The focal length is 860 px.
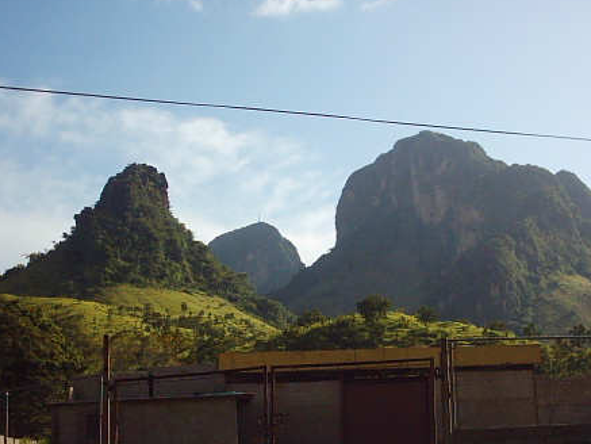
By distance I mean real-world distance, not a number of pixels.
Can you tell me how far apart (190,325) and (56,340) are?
37.0 meters

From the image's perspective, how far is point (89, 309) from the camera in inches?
2889

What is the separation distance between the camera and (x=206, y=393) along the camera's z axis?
31.0m

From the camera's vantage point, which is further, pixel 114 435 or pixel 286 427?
pixel 286 427

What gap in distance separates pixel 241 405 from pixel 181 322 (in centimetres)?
4691

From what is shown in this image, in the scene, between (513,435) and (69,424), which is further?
(69,424)

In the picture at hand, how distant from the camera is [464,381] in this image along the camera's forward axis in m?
32.3

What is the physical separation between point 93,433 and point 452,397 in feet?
53.9

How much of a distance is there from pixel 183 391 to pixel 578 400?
14705 millimetres

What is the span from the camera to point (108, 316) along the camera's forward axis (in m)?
69.8

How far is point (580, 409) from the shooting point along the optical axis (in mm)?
29898

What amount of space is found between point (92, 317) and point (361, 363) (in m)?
55.8

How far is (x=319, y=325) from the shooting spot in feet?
181

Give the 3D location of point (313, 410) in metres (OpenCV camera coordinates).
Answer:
(0.64, 6.80, 30.62)

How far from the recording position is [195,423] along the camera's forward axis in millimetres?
25739

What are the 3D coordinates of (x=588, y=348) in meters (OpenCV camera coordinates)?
(20.26, 8.75, 59.47)

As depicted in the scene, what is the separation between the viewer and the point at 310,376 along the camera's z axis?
32.1 metres

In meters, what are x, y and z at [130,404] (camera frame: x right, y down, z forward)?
(-5.00, 5.51, 25.56)

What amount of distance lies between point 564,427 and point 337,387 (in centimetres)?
1749

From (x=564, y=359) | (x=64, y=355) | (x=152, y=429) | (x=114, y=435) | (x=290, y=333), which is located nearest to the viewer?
(x=114, y=435)

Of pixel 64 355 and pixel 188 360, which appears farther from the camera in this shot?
pixel 188 360

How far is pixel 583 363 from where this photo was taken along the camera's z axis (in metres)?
46.5

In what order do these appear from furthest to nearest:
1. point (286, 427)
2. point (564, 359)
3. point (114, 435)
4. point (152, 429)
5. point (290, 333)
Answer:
point (290, 333) → point (564, 359) → point (286, 427) → point (152, 429) → point (114, 435)
